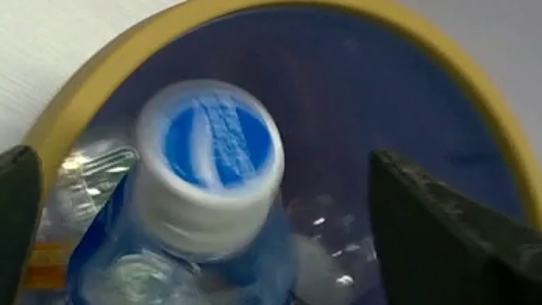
- Exercise: find the lateral displacement from the fingertips to the blue-labelled bottle seen at (181,271).
- 0.010 metres to the left
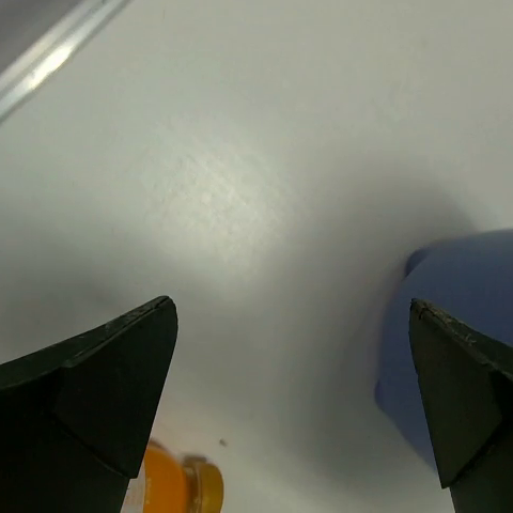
- Exercise: find the lateral displacement from the fingertips to the orange bottle seen at (168,485).
(1) 0.077 metres to the left (2) 0.077 metres to the right
- 1
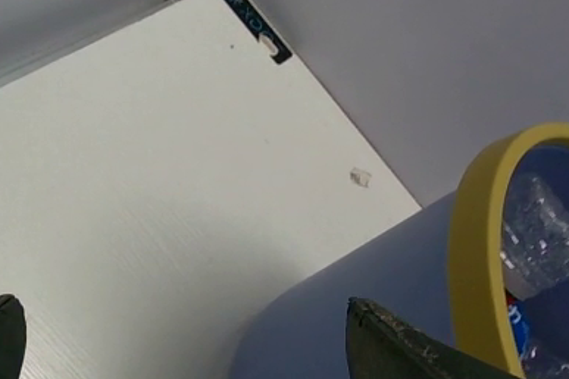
- Exercise: find the lateral displacement from the fingertips to the bin seen at (431,269).
(1) 0.110 metres to the left (2) 0.110 metres to the right
- 2
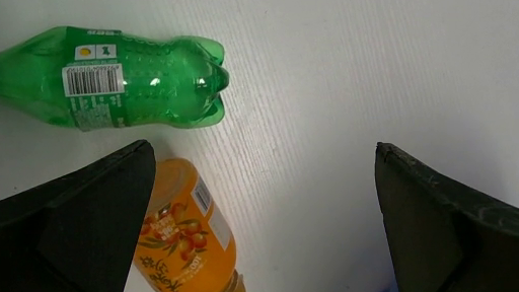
- Exercise: find the lateral displacement from the fingertips to the orange bottle seen at (184,254).
(1) 0.049 metres to the right (2) 0.049 metres to the left
- 2
